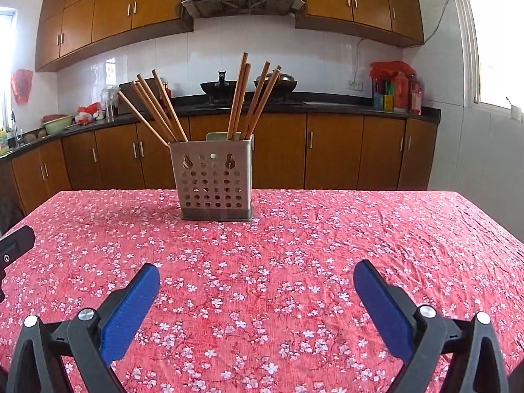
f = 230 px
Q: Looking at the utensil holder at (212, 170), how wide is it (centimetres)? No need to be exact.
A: approximately 13 cm
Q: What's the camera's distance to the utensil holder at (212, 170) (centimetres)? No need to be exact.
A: approximately 37 cm
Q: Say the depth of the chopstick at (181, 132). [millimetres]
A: approximately 337 mm
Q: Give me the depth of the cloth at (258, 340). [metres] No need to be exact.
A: approximately 0.20 m
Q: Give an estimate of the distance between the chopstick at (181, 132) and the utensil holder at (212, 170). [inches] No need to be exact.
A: approximately 3 in
